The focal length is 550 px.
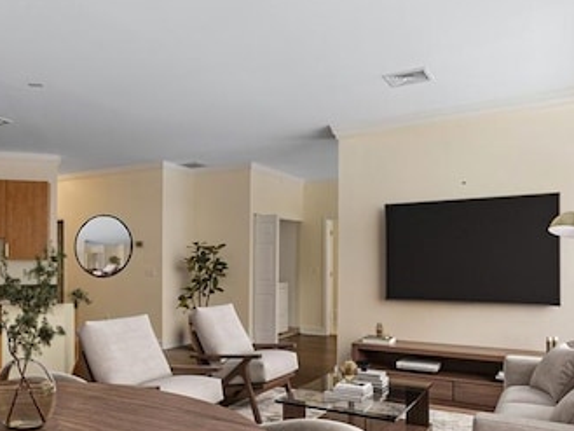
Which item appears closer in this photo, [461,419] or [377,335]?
[461,419]

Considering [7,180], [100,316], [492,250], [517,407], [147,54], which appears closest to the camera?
[517,407]

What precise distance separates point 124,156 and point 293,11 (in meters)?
4.22

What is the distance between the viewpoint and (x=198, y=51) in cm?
372

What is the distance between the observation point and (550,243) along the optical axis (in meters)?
4.93

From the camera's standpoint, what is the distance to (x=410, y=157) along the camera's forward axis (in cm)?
550

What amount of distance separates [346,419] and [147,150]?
4.38m

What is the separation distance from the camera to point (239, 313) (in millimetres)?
7585

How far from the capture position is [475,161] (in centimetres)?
527

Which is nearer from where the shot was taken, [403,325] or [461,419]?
[461,419]

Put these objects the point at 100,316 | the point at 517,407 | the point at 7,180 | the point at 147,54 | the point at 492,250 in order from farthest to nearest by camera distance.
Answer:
the point at 100,316, the point at 7,180, the point at 492,250, the point at 147,54, the point at 517,407

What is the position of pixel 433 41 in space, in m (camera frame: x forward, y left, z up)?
(3.79, -0.89, 1.08)

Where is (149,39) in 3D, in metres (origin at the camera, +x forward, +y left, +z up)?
(3.48, 0.88, 1.10)

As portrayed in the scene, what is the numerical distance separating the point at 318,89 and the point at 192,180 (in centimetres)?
383

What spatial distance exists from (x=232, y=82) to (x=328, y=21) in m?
1.19

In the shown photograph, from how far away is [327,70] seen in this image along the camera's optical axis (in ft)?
13.8

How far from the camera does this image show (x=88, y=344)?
135 inches

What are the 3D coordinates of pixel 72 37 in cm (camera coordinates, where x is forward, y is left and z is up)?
(338, 135, 110)

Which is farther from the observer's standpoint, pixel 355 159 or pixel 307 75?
pixel 355 159

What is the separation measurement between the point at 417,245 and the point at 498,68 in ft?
5.45

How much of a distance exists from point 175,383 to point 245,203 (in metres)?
4.38

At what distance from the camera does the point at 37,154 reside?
255 inches

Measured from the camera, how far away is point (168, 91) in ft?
14.8
